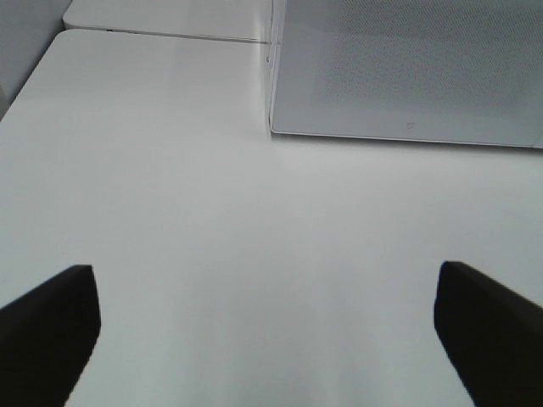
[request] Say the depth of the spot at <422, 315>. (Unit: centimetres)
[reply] The depth is 39 centimetres.
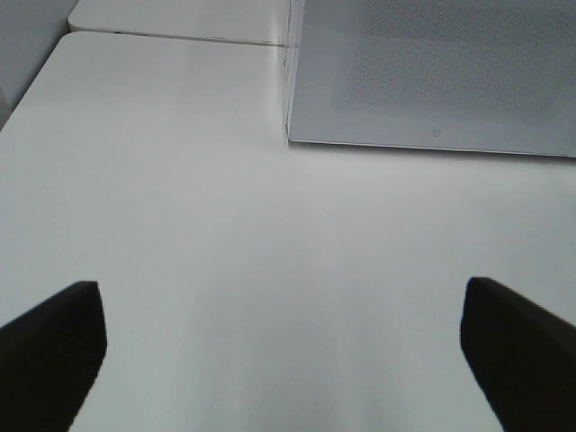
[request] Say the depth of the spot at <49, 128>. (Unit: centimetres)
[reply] The depth is 53 centimetres.
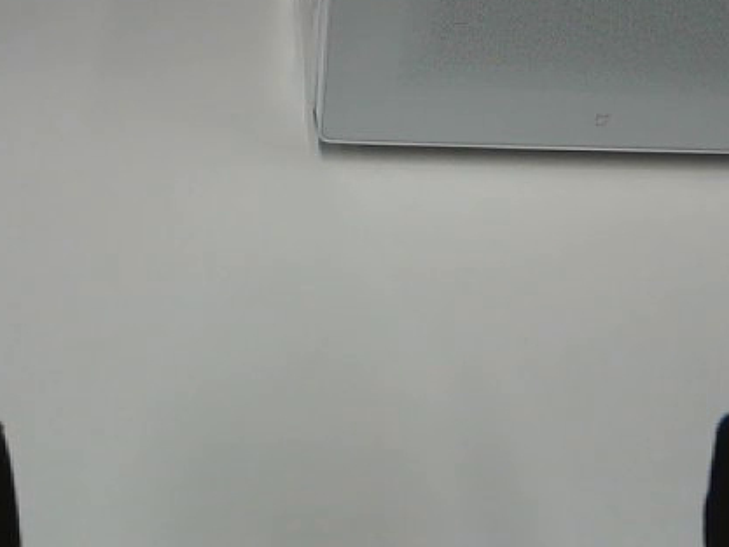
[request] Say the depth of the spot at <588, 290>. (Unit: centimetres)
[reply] The depth is 48 centimetres.
